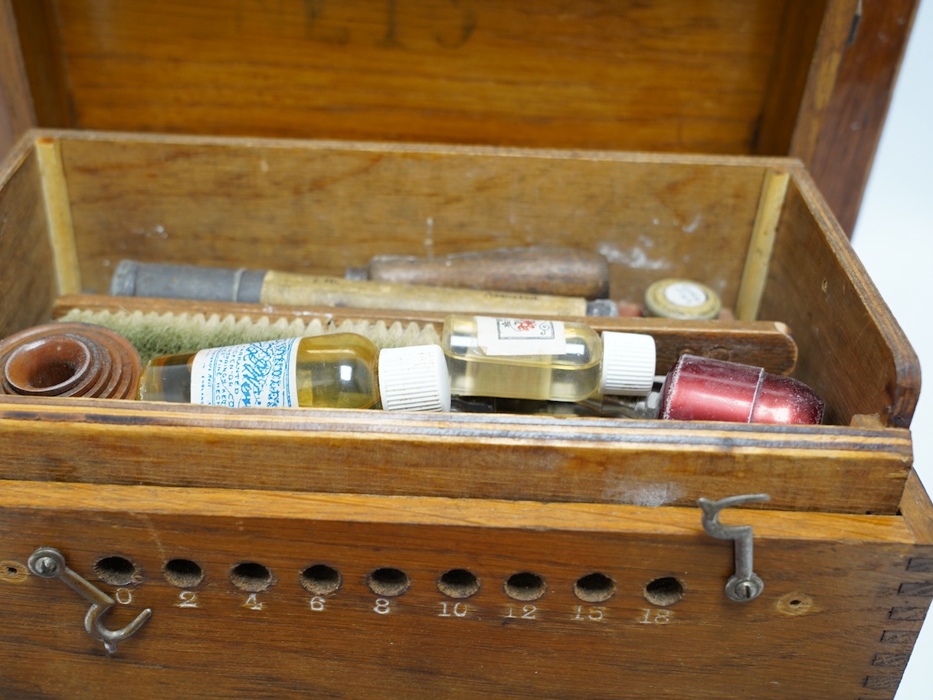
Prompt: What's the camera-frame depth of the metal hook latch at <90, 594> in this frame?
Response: 33.4 cm.

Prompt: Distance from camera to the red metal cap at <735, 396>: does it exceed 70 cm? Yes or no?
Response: No.

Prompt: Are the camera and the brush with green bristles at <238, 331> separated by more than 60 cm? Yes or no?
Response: No.

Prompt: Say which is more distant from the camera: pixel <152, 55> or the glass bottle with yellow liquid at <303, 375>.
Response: Pixel <152, 55>.

